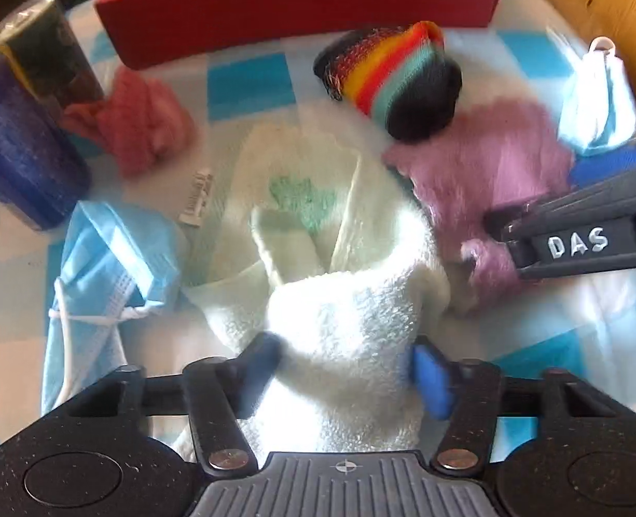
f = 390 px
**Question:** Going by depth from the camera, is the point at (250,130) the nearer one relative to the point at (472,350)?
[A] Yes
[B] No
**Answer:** [B]

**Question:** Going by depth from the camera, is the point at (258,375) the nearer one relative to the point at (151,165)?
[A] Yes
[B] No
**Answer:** [A]

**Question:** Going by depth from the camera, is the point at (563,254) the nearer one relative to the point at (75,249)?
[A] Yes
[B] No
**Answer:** [A]

